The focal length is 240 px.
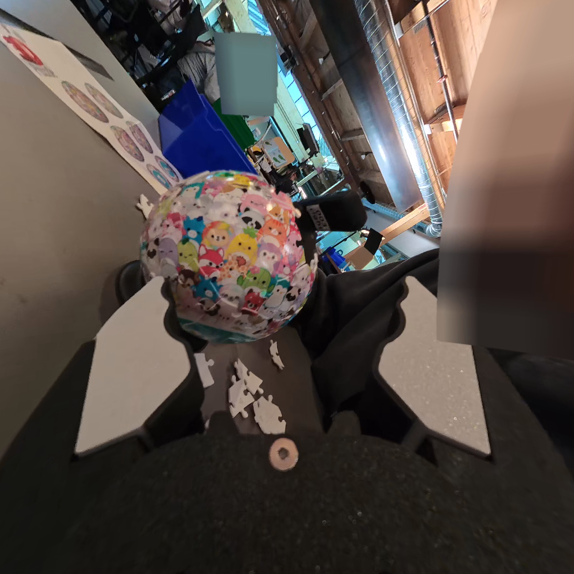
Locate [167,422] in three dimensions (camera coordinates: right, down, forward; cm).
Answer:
(-3.1, 3.5, 6.3)

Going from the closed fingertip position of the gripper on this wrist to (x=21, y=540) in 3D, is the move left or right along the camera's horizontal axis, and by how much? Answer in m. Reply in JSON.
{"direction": "left", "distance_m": 0.045}

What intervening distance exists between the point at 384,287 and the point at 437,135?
454.4 centimetres

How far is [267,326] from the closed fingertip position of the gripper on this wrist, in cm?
3.9

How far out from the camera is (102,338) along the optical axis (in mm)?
81

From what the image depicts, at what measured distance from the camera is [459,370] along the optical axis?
0.232 feet

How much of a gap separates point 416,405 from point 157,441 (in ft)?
0.218

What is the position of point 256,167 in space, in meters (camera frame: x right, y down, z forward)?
(-0.199, -0.785, 1.583)

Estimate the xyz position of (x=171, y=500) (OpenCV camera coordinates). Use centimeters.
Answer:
(-2.1, 3.8, 4.3)

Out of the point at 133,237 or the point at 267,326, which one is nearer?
the point at 267,326

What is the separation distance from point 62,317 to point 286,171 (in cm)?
320.2

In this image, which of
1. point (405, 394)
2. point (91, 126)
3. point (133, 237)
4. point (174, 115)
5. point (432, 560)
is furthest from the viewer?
point (174, 115)

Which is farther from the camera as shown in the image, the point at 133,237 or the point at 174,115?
the point at 174,115

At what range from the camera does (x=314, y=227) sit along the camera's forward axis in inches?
13.02

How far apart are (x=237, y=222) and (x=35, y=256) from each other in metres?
0.112

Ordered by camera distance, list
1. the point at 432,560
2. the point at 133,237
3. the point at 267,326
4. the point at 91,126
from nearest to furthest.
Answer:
the point at 432,560 → the point at 267,326 → the point at 133,237 → the point at 91,126

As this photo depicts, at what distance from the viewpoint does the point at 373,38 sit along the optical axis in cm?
285.8

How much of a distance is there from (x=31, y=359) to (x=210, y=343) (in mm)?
125

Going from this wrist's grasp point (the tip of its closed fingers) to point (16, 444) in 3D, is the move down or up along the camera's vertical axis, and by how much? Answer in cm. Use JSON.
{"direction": "down", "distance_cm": 4.5}

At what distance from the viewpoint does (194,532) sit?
4.0 centimetres

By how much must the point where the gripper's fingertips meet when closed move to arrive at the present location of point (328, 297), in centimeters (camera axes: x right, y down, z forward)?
(8.4, 3.0, 34.0)

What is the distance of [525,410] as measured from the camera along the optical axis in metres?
0.061

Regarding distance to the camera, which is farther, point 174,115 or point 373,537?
point 174,115

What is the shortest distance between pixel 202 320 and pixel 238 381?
105mm

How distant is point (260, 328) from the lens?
0.155m

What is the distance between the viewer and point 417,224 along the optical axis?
469.7 cm

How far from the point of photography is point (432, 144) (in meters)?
3.818
